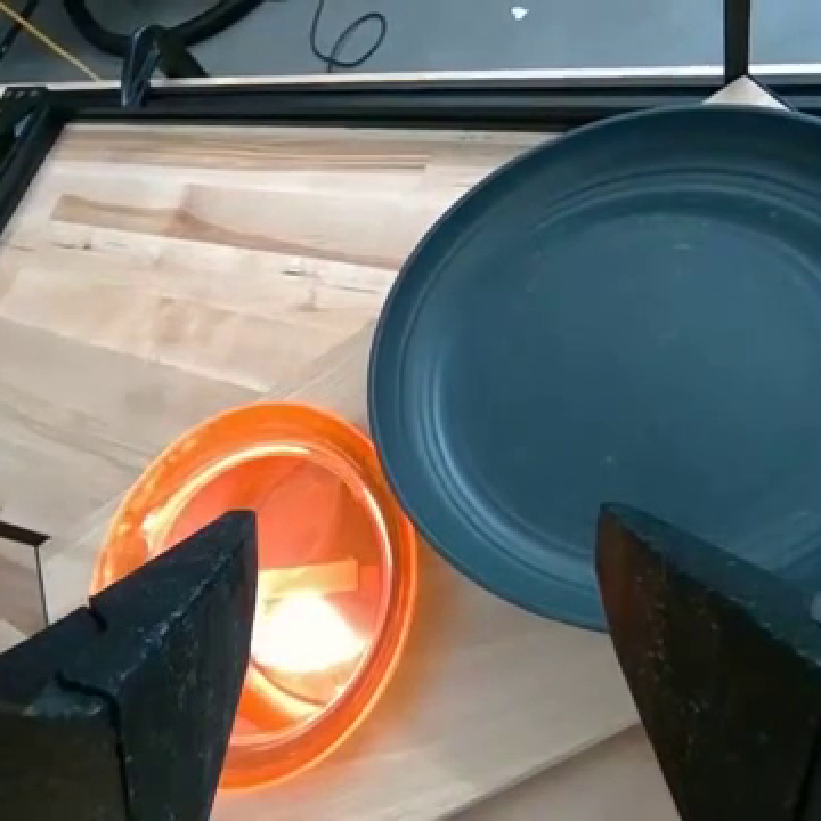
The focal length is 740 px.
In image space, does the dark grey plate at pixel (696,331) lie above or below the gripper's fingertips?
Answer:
In the photo, the dark grey plate at pixel (696,331) is above the gripper's fingertips.
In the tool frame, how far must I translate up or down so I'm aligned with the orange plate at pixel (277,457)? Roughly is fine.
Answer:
It's 0.08 m down.
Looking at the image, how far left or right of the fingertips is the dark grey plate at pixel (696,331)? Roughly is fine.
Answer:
That's 0.11 m to the right.
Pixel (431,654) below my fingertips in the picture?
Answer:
Yes.
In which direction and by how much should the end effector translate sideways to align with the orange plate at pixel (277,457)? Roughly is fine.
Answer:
About 0.05 m to the left.
